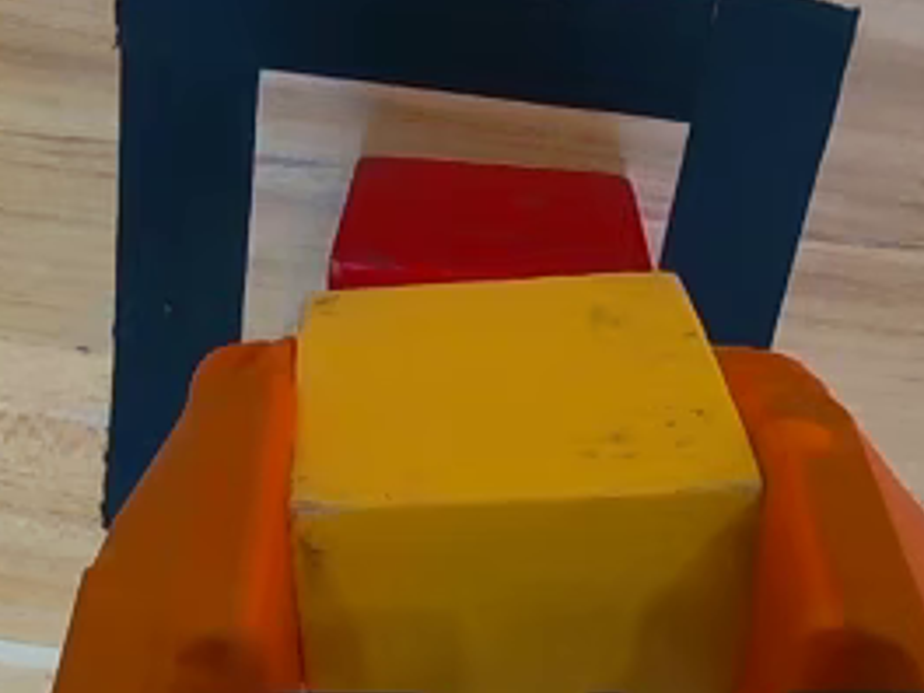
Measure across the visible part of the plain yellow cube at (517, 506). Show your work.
Real size ≈ 3.9 cm
Edge pixels: (294, 519), (759, 494)
Size in pixels = √((759 − 294)² + (519 − 494)²) = 466 px
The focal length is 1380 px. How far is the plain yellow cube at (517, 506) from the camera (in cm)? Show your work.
Distance = focal length × real size ÷ size in pixels = 1380 × 3.9 ÷ 466 = 11.5 cm
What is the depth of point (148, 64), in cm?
19.6
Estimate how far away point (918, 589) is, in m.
0.10
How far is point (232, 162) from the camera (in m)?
0.20
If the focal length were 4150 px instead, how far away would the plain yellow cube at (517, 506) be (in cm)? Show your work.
Distance = focal length × real size ÷ size in pixels = 4150 × 3.9 ÷ 466 = 34.7 cm
